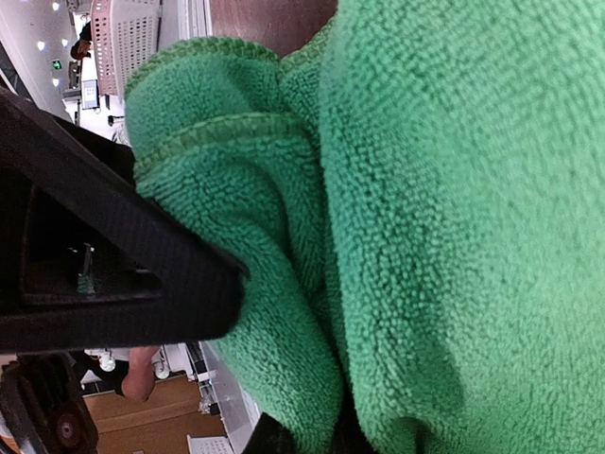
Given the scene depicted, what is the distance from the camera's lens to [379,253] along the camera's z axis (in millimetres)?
61

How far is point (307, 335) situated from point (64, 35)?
177.20 inches

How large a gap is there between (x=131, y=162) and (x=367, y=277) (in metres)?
0.100

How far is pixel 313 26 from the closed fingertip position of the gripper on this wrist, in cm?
12.1

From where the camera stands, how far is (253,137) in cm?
6.8

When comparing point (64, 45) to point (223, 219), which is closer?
point (223, 219)

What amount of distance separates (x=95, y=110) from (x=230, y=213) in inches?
147.14

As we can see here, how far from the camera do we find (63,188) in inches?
1.97

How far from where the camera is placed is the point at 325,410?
2.55 inches

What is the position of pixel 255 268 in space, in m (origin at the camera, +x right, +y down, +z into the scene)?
(-0.010, 0.009, 0.064)

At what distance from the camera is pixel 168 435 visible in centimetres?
205.7

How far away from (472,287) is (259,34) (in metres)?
0.138

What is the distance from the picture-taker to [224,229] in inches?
2.52

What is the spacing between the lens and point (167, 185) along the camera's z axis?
0.061m

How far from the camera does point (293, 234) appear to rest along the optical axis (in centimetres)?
7.5

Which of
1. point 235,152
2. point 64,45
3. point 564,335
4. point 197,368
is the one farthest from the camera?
point 64,45

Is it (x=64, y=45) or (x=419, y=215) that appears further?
(x=64, y=45)

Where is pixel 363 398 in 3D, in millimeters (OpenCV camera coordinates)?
(12, 37, 62)

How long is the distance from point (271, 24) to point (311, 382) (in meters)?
0.134

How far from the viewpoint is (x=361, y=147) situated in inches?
2.38

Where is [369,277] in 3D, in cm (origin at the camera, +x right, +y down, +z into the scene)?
(1.2, 1.0, 6.2)

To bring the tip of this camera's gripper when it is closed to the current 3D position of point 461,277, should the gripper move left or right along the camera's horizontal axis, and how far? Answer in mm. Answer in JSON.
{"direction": "right", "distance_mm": 29}

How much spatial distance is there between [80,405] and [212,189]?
12.2cm

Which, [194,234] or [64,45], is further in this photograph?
[64,45]

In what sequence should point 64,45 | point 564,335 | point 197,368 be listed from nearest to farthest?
point 564,335 < point 197,368 < point 64,45

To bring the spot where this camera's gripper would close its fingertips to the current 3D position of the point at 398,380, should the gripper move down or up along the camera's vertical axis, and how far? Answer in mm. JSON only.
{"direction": "up", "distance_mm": 23}

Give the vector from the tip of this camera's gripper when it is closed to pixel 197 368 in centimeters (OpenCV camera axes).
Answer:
(-25.2, 27.1, 55.9)
